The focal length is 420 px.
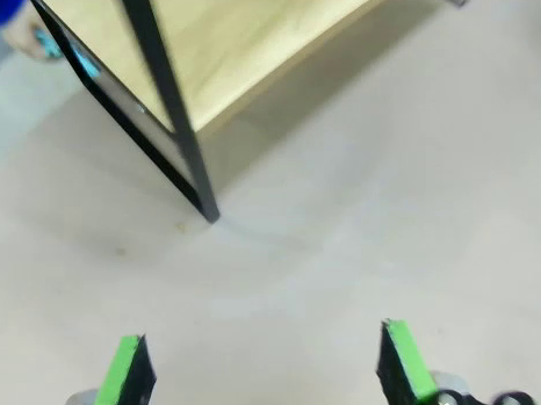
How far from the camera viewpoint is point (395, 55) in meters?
0.423

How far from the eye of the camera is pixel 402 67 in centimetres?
41.9

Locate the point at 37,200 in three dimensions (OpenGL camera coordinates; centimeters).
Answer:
(-22.5, 0.3, -36.6)

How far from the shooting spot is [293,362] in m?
0.336

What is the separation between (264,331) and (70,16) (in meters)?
0.283

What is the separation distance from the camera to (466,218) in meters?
0.376

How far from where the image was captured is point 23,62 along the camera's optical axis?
4.754 feet

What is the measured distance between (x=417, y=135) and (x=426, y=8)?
17.7 centimetres

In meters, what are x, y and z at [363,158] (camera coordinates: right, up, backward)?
(0.088, 0.041, -0.388)

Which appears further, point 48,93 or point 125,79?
point 48,93

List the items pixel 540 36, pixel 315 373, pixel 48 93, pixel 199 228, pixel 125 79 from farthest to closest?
pixel 48 93
pixel 540 36
pixel 199 228
pixel 315 373
pixel 125 79

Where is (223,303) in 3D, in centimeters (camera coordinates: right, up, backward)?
(-3.9, -8.5, -34.7)

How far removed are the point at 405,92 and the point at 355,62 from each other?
0.060 m

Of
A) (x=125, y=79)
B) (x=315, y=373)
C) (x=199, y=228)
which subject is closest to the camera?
(x=125, y=79)

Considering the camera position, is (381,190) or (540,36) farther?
(540,36)

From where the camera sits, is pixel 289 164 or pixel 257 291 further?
pixel 289 164

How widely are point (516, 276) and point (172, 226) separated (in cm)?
33.3

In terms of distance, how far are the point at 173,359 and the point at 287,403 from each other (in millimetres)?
103

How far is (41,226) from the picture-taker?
0.359m

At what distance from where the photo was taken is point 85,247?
0.355m

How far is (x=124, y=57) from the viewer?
224 mm

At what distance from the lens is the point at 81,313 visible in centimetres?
33.8

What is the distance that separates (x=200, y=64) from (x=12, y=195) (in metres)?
0.270
